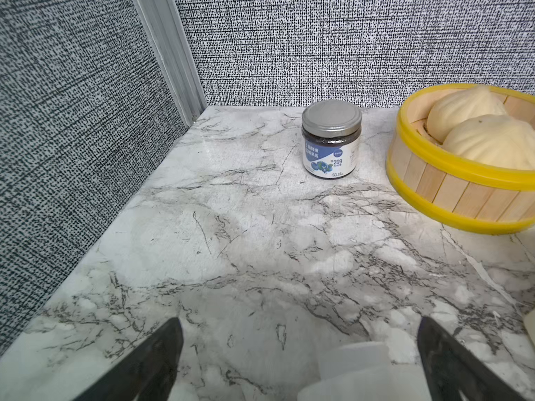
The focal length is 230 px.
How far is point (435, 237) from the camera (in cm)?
21.6
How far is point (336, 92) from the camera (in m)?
0.415
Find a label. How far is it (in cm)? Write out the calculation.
Pixel: (327, 161)
Edge pixels: (302, 158), (356, 158)
Apparent span = 356 − 302 = 54 px
True span ≈ 6.0 cm
Distance = focal length × true span ÷ apparent span = 230 × 6.0 ÷ 54 = 25.6 cm
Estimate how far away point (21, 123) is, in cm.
22.5
